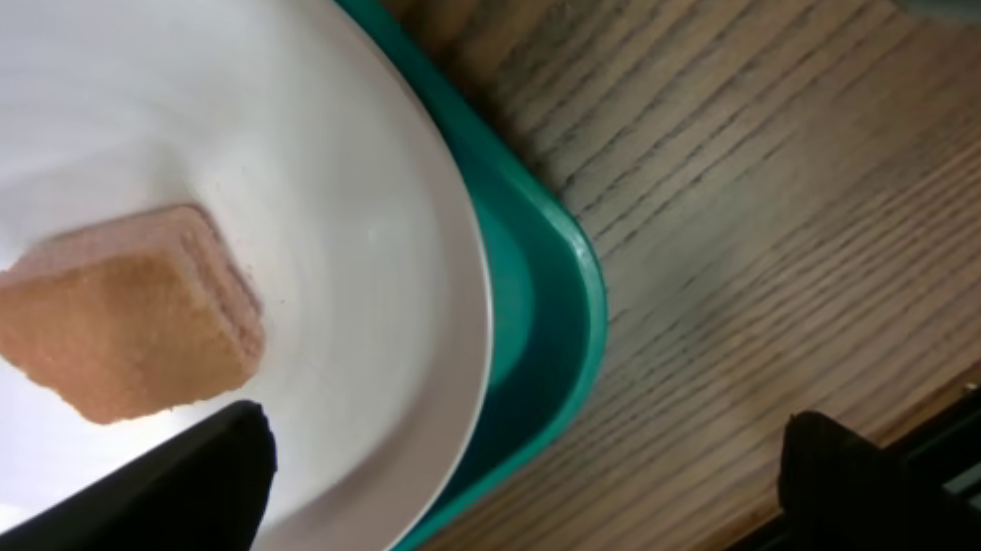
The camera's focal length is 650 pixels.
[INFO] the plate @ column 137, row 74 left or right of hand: Left.
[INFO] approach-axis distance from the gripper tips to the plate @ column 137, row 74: 2.1 inches.
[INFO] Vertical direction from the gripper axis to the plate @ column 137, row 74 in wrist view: Up.
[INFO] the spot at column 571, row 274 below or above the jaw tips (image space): Above.
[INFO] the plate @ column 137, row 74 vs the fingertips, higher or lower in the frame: Higher.
